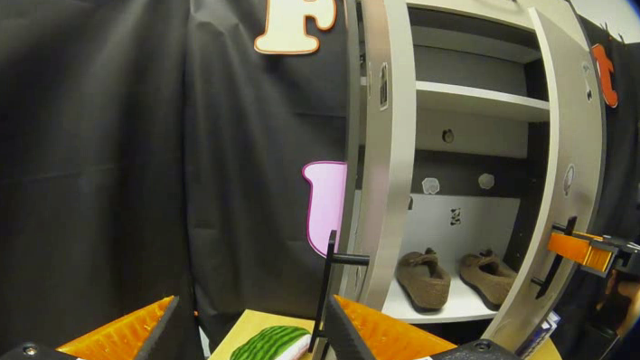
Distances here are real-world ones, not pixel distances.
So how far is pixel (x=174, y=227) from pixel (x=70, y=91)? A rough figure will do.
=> 44 centimetres.
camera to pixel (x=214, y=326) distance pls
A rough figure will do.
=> 77 centimetres.
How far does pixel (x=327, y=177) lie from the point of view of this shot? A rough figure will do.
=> 72 centimetres.
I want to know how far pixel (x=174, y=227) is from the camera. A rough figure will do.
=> 64 centimetres.
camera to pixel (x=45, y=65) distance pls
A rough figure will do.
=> 27 centimetres.
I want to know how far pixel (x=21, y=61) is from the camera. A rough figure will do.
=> 22 centimetres.
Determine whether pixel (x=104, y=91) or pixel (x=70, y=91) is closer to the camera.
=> Pixel (x=70, y=91).
